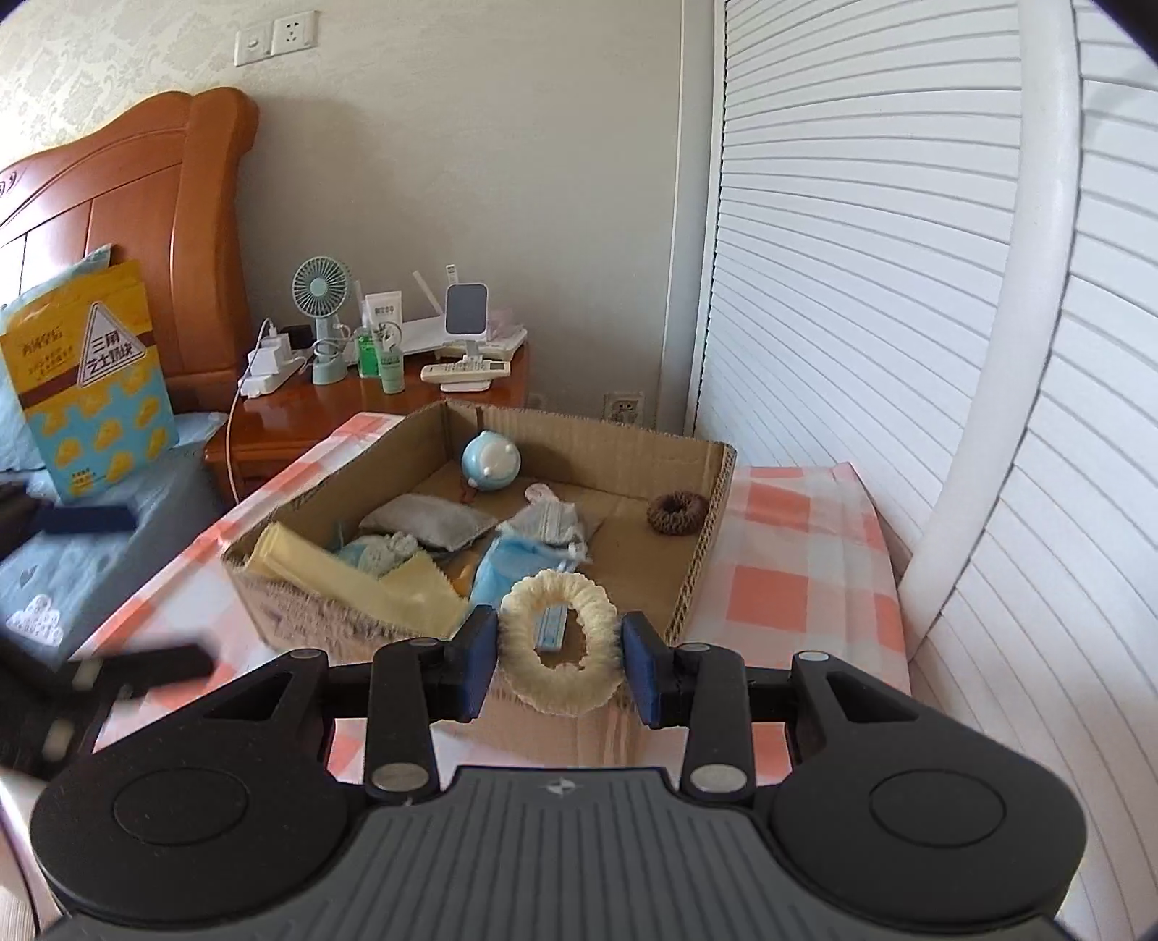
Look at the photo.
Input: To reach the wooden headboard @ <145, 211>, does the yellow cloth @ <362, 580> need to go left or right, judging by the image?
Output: left
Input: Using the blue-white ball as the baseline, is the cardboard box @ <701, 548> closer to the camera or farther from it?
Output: closer
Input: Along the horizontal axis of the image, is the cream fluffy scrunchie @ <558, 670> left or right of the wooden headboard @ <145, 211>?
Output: right
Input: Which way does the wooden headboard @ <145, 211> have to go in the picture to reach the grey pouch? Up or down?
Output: down
